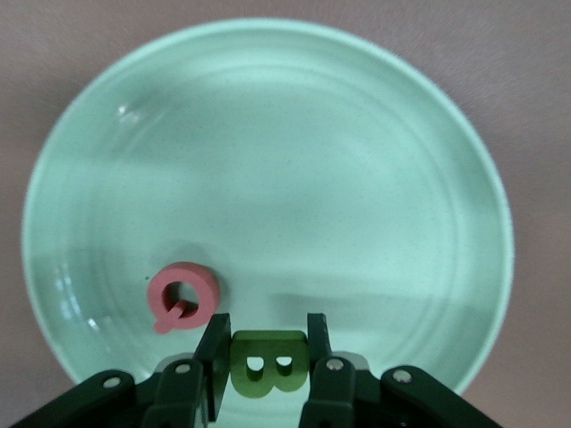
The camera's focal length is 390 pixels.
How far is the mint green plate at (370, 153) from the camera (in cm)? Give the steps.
Physical size ≈ 18.6 cm
Edges: (27, 196), (509, 210)
Apparent size = √((509 - 27)² + (210 - 196)²) = 482 px
Depth = focal length · physical size / apparent size = 390 · 18.6 / 482 = 15.0 cm
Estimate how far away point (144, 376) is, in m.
0.18
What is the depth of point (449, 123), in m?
0.14
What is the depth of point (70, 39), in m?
0.16
